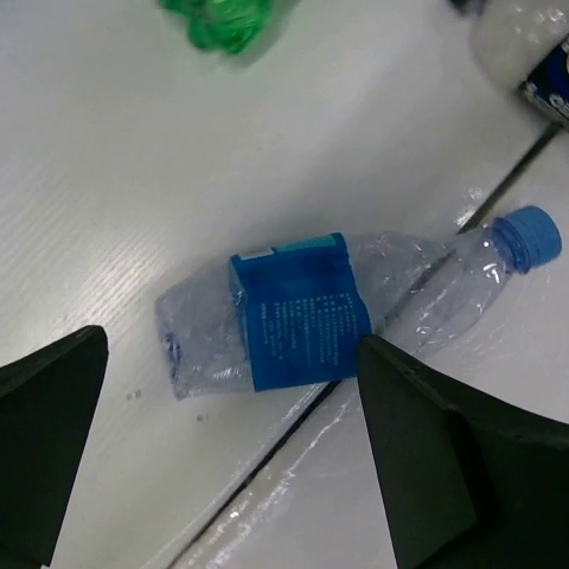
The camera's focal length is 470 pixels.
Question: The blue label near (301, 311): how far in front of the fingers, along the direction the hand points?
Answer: 5.4 centimeters in the pointing direction.

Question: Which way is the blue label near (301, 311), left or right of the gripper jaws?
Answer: It's right for the blue label near (301, 311).

